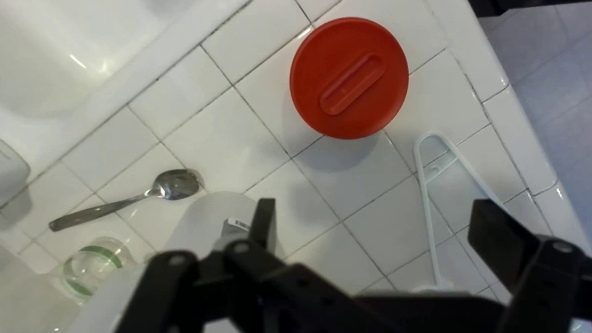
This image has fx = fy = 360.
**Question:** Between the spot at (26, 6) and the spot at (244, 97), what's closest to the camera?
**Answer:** spot at (244, 97)

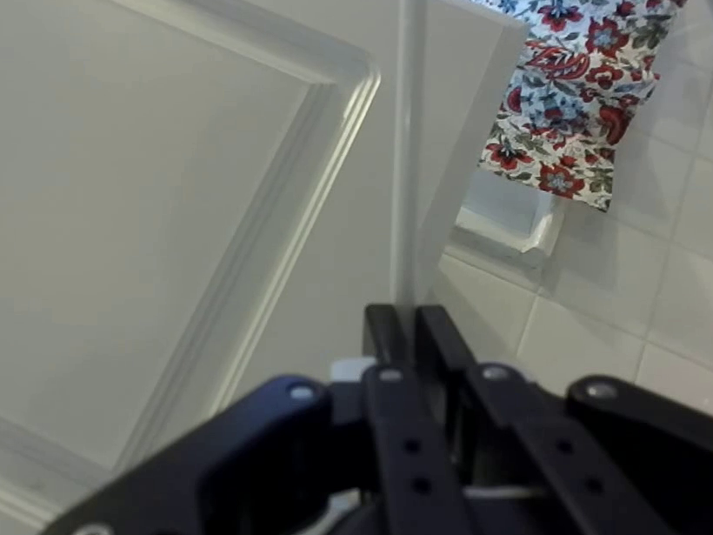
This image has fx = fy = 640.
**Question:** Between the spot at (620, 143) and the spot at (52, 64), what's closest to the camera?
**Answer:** spot at (52, 64)

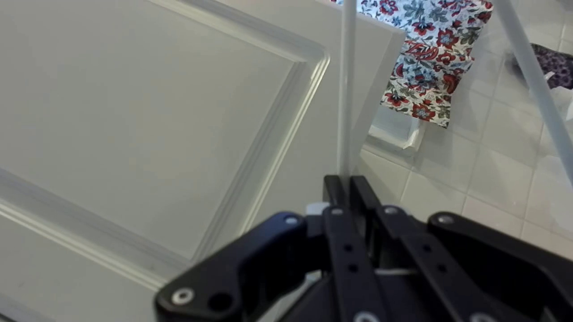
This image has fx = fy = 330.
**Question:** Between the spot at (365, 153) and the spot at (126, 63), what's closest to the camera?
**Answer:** spot at (126, 63)

